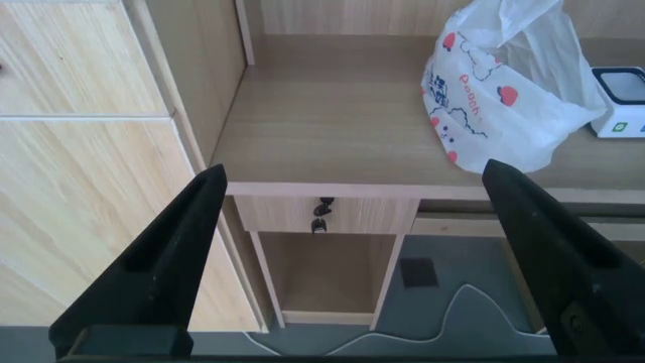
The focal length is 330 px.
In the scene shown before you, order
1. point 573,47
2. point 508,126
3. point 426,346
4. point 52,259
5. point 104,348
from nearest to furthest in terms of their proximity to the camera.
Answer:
point 104,348
point 508,126
point 573,47
point 52,259
point 426,346

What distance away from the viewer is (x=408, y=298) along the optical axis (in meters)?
1.03

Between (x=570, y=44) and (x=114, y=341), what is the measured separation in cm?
64.6

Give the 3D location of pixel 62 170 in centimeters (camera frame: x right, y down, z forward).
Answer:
(-35.0, -2.7, 43.7)

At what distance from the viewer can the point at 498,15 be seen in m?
0.56

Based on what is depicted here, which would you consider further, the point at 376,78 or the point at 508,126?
the point at 376,78

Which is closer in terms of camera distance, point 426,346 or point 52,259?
point 52,259

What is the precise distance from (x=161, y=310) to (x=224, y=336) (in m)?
1.00

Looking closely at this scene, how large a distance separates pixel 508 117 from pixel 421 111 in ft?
0.53

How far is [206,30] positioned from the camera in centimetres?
44.1

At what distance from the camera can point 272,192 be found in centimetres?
46.3

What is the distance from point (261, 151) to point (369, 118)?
18.7 cm

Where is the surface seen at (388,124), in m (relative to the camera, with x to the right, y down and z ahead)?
(0.106, -0.107, 0.536)

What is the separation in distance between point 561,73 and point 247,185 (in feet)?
1.63

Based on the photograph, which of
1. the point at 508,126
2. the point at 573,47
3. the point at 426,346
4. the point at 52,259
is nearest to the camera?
the point at 508,126

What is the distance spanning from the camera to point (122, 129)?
386 mm

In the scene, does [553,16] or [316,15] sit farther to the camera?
[316,15]

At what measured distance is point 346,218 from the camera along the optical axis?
529mm

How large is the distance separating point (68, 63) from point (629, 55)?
1005 millimetres

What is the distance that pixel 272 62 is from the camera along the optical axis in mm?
651

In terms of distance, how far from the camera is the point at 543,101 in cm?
38.9

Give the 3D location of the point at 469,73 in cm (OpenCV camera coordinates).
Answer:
(20.1, -16.3, 45.4)

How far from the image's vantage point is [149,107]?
0.36 meters
